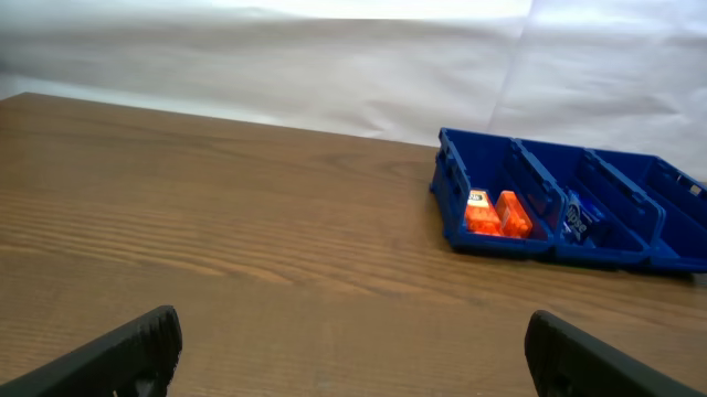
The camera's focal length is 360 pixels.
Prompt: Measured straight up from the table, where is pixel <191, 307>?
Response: 0.0 cm

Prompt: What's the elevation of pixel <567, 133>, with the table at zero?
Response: 5.3 cm

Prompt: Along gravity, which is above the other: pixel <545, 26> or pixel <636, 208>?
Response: pixel <545, 26>

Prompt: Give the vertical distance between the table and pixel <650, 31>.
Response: 21.0 cm

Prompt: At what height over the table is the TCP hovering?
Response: 16.4 cm

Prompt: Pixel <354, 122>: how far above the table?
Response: 2.5 cm

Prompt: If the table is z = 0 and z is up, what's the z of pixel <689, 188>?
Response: 7.1 cm

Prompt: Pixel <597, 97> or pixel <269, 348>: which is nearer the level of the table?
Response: pixel <269, 348>

